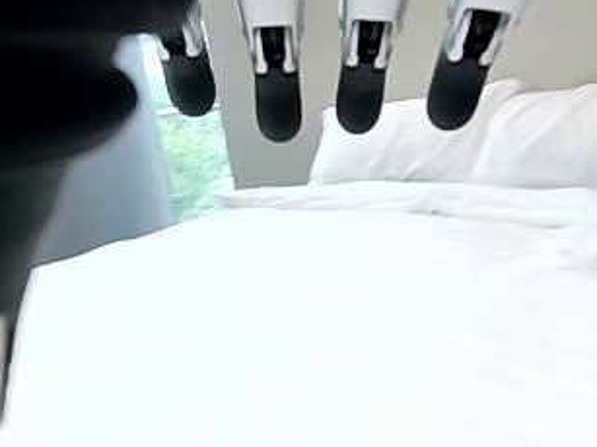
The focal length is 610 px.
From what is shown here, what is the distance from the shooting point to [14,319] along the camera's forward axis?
8.3cm

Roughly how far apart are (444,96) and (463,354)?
1.555ft

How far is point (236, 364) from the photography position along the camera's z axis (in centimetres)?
62.4

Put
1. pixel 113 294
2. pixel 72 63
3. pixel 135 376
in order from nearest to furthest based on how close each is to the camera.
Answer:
pixel 72 63, pixel 135 376, pixel 113 294

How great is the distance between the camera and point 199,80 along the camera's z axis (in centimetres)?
18.4

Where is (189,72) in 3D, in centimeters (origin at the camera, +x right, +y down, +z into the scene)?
(-3.3, -4.5, 18.1)

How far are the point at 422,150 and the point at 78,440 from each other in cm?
105.7

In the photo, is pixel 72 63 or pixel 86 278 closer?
pixel 72 63

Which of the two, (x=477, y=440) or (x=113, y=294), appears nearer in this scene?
(x=477, y=440)

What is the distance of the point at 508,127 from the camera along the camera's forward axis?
1.322 meters

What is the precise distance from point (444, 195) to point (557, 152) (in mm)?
238

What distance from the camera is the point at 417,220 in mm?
1141

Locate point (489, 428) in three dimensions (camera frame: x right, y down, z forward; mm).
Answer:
(145, 156, 480)

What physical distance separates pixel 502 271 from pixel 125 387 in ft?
1.664

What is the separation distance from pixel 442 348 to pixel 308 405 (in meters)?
0.163

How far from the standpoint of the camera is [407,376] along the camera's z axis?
570 millimetres

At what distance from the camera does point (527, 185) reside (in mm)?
1260

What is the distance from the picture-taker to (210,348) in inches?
26.30

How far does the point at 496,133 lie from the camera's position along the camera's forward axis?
52.31 inches

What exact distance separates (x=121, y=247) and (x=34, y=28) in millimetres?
1119

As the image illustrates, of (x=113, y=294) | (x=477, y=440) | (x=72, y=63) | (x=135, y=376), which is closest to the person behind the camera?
(x=72, y=63)

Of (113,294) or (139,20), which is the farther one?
(113,294)

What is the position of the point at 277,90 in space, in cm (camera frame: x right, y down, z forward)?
(-0.6, -3.9, 17.7)
